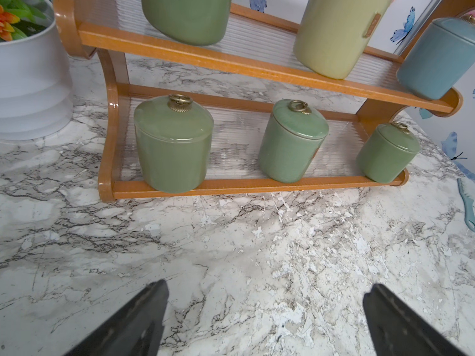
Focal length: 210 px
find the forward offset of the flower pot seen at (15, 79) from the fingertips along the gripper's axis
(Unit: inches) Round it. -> 6 in
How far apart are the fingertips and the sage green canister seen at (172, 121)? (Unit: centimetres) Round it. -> 16 cm
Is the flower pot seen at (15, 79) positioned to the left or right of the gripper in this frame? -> Left
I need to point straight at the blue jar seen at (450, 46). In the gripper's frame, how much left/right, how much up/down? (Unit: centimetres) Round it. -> 23 cm right, then 10 cm up
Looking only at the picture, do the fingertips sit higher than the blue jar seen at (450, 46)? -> No
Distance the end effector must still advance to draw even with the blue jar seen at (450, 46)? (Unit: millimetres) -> 240 mm
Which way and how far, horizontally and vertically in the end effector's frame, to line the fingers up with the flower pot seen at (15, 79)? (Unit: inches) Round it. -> 9 in left, then 3 in up
